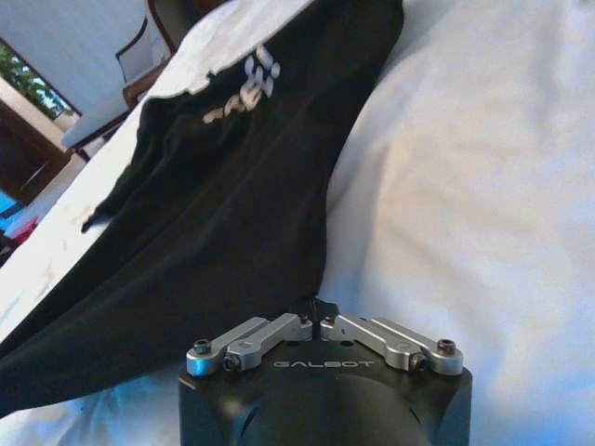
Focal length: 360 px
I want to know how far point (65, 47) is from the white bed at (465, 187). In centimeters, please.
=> Roughly 459.2 cm
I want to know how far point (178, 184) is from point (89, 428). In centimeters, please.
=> Roughly 26.3 cm
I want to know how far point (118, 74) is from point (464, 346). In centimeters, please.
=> Roughly 447.7 cm
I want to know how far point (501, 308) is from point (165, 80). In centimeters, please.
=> Roughly 109.0 cm
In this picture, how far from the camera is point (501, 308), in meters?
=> Roughly 0.189 m
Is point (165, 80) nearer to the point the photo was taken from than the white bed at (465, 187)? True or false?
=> False
